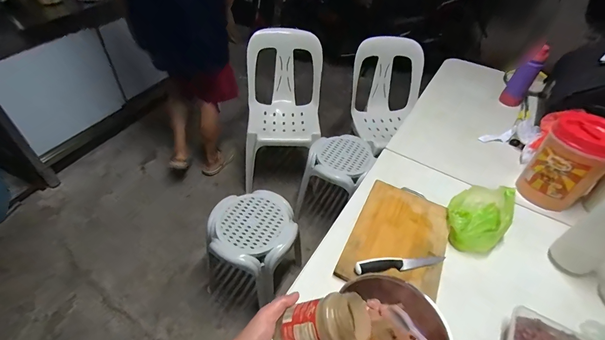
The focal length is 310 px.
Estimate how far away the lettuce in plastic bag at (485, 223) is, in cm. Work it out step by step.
Edges: (446, 217), (513, 217)
Real size ≈ 16.9 cm
Size in pixels = 513 − 446 = 67 px
Distance = focal length × real size / size in pixels = 310 × 16.9 / 67 = 78.2 cm
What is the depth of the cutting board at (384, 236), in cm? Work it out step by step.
Edges: (342, 250), (441, 272)
Real size ≈ 24.9 cm
Size in pixels = √((441 − 342)² + (272 − 250)²) = 101 px
Distance = focal length × real size / size in pixels = 310 × 24.9 / 101 = 76.4 cm
